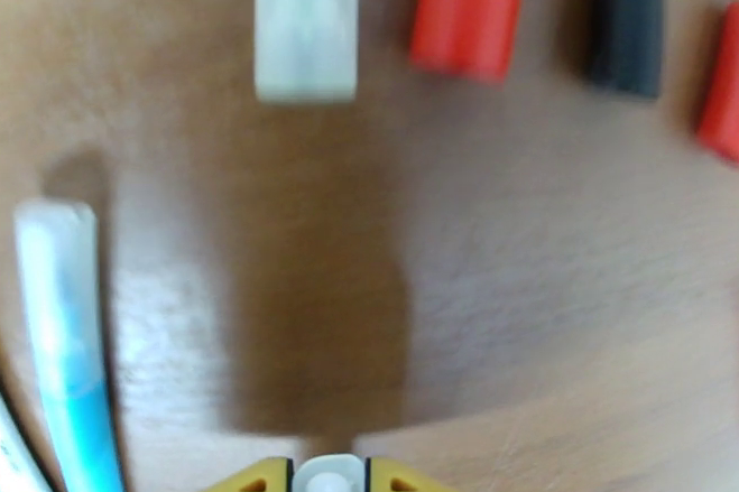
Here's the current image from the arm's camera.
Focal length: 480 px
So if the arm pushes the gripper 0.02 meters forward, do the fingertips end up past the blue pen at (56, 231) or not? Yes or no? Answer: Yes.
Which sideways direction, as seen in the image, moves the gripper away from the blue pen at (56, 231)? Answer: right
